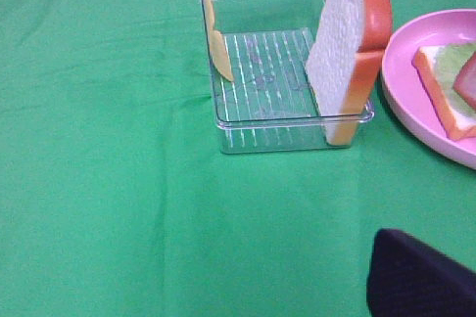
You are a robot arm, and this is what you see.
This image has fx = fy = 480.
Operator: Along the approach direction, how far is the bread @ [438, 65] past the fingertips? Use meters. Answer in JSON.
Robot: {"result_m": 0.363}
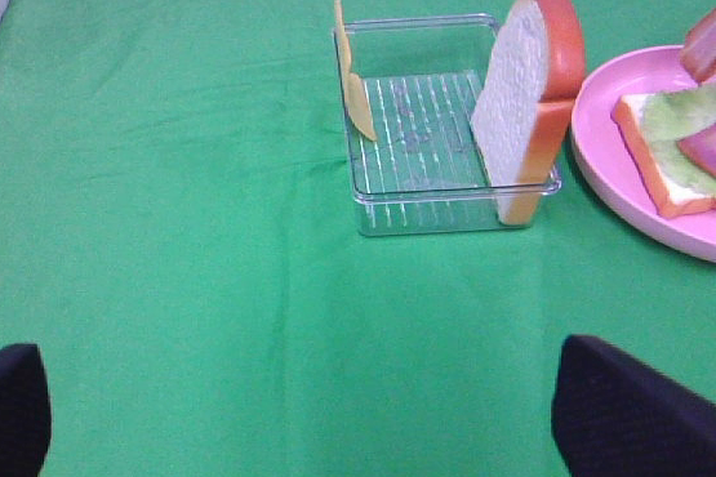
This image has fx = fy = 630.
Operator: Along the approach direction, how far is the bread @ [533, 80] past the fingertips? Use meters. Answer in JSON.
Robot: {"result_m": 0.274}
